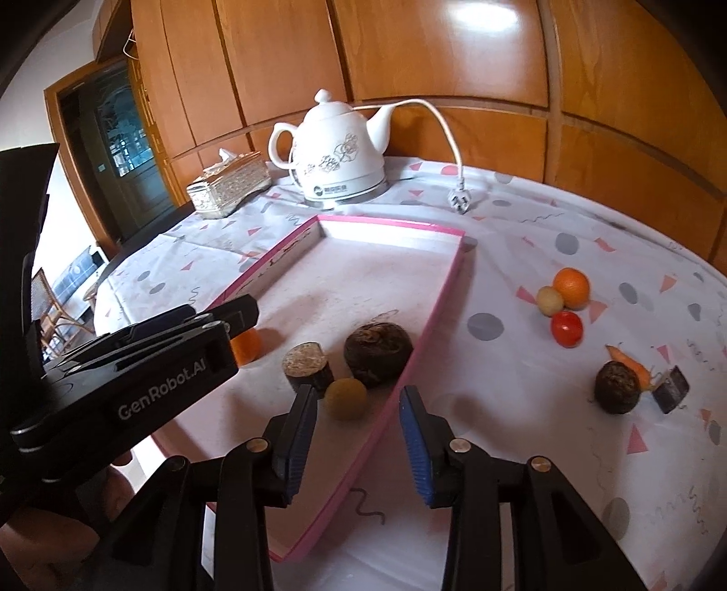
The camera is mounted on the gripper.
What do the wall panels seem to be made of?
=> wood
What depth does the camera see the red tomato near <566, 328> at in centimeters? A rough figure will do. Answer in JSON.
=> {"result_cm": 17}
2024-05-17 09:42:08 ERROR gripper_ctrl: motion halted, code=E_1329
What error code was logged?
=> E_1329
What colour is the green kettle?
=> white
Report the point-to-point distance between the red tomato near <566, 328> and the dark round fruit near <376, 348>. Use centimeters. A rough figure will do. Answer in JSON.
=> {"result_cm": 15}
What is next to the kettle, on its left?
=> a tissue box
